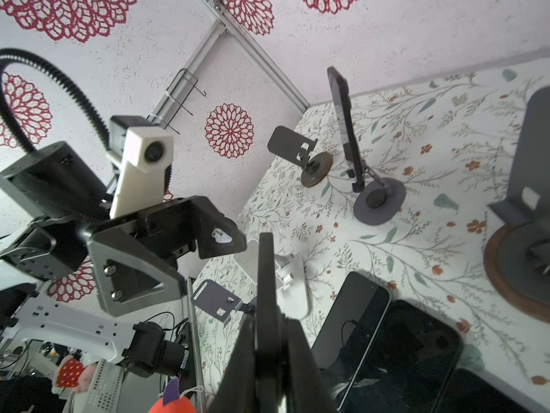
- Distance of the surface at [379, 122] from the lens? Answer in inches. A rough figure will do.
- 18 inches
- Is the surface at [176, 156] in excess of 20 inches from the lens? Reply YES or NO.
- YES
- Please report the distance between the lens and the surface at [53, 109]. Answer in inches. A rough figure will do.
- 23 inches
- which is deeper the surface at [529, 171] or the surface at [22, 350]
- the surface at [22, 350]
- What's the distance between the surface at [176, 156] and the surface at [22, 350]? Answer in inches. A rough figure will do.
- 32 inches
- Is the surface at [362, 66] less than 50 inches away from where the picture was taken? Reply YES or NO.
- YES
